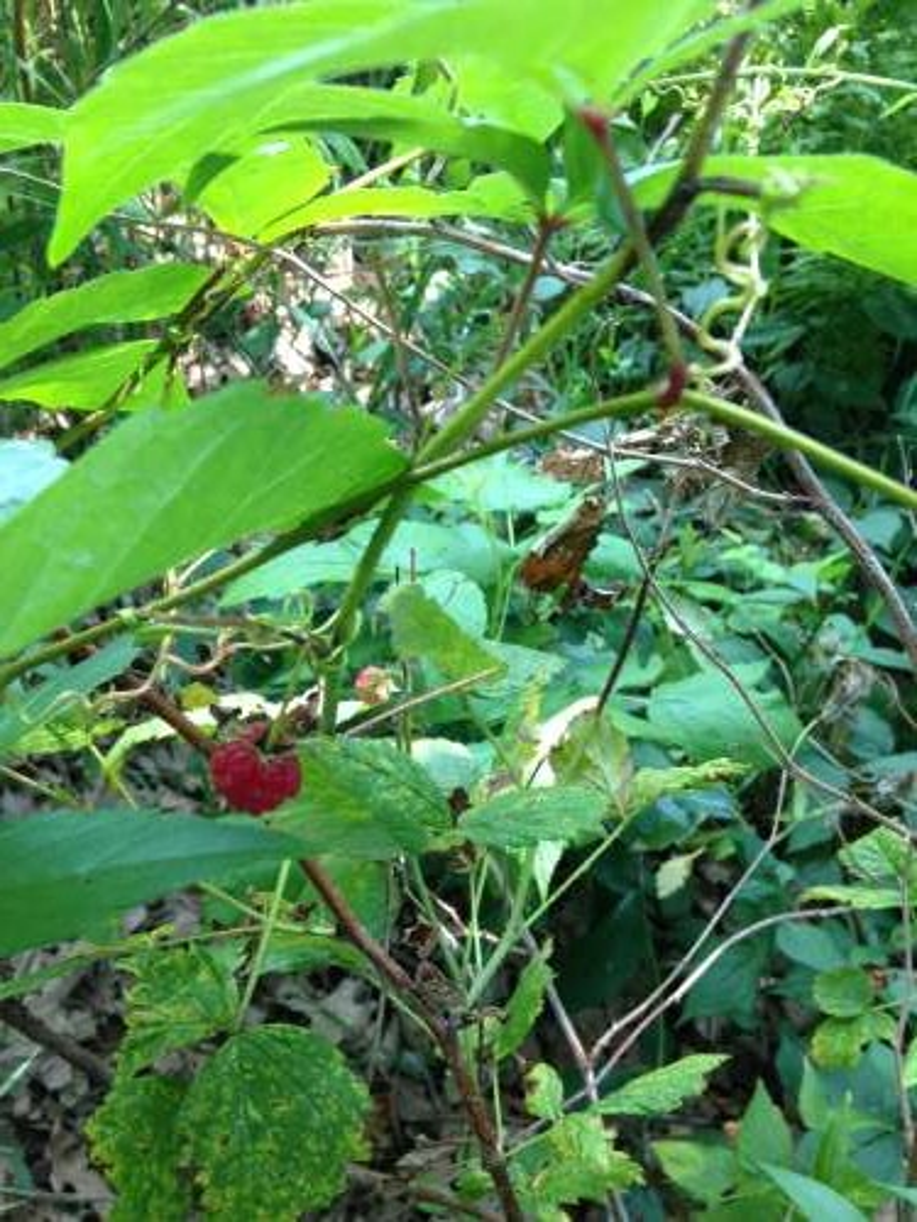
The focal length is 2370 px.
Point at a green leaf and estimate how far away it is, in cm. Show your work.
Location: (392, 560)
Endpoints: (226, 590), (500, 541)
Span in the image = sqrt((500 - 226)**2 + (590 - 541)**2) = 278 px
Physical span ~ 7.8 cm
Depth = focal length * physical span / span in the image = 2370 * 7.8 / 278 = 66.5 cm
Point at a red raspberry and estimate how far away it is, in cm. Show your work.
Location: (253, 775)
Endpoints: (211, 763), (297, 790)
Span in the image = sqrt((297 - 211)**2 + (790 - 763)**2) = 90 px
Physical span ~ 1.4 cm
Depth = focal length * physical span / span in the image = 2370 * 1.4 / 90 = 36.9 cm
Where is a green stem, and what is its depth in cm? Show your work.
Location: (529, 355)
Endpoints: (424, 460), (632, 248)
Span in the image = sqrt((632 - 424)**2 + (460 - 248)**2) = 297 px
Physical span ~ 3.8 cm
Depth = focal length * physical span / span in the image = 2370 * 3.8 / 297 = 30.3 cm
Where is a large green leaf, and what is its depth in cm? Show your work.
Location: (419, 128)
Endpoints: (292, 98), (548, 162)
Span in the image = sqrt((548 - 292)**2 + (162 - 98)**2) = 264 px
Physical span ~ 3.4 cm
Depth = focal length * physical span / span in the image = 2370 * 3.4 / 264 = 30.5 cm
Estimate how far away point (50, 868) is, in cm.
31.0
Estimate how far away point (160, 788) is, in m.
0.91
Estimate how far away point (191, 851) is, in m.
0.31
